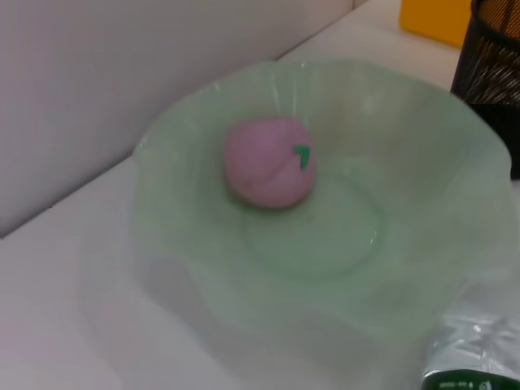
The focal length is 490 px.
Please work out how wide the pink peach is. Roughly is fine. 2 inches
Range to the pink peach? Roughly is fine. 12 inches
